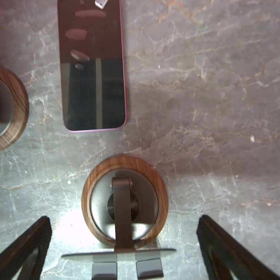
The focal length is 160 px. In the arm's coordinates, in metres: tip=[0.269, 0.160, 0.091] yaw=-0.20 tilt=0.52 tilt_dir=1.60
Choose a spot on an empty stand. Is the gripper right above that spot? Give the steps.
Empty stand: pixel (125, 201)
Spot straight below the gripper: (128, 192)
Gap right in the image ~ -0.004 m
Gap up in the image ~ -0.008 m
Image right, in the arm's axes = (cos(yaw), sin(yaw)) = (cos(-0.20), sin(-0.20)) = (0.980, -0.199)
Image up, in the arm's axes = (-sin(yaw), cos(yaw)) = (0.199, 0.980)
Move = gap right * image right + gap up * image up = -0.004 * (0.980, -0.199) + (-0.008) * (0.199, 0.980) = (-0.006, -0.007) m
Goal = tip + move = (0.269, 0.160) + (-0.006, -0.007) = (0.263, 0.153) m
Length of the move = sqrt((-0.006)**2 + (-0.007)**2) = 0.009 m
Lined up (within 0.02 m)? 0.009 < 0.02, so yes
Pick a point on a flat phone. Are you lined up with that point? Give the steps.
Flat phone: pixel (93, 72)
Spot straight below the gripper: (128, 192)
Gap right in the image ~ -0.038 m
Gap up in the image ~ 0.118 m
Image right, in the arm's axes = (cos(yaw), sin(yaw)) = (cos(-0.20), sin(-0.20)) = (0.980, -0.199)
Image up, in the arm's axes = (-sin(yaw), cos(yaw)) = (0.199, 0.980)
Move = gap right * image right + gap up * image up = -0.038 * (0.980, -0.199) + 0.118 * (0.199, 0.980) = (-0.014, 0.123) m
Goal = tip + move = (0.269, 0.160) + (-0.014, 0.123) = (0.255, 0.283) m
Length of the move = sqrt((-0.014)**2 + 0.123**2) = 0.124 m
Lined up (within 0.02 m)? 0.124 >= 0.02, so no
